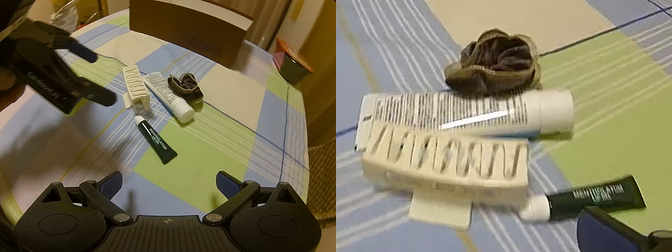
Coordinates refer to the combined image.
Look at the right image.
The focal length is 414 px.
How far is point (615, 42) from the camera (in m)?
0.336
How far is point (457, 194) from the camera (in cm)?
21.4
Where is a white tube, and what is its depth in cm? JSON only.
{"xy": [470, 114], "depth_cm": 25.5}
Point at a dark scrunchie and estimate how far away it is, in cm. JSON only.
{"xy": [494, 62], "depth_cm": 26.1}
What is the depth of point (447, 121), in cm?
25.5
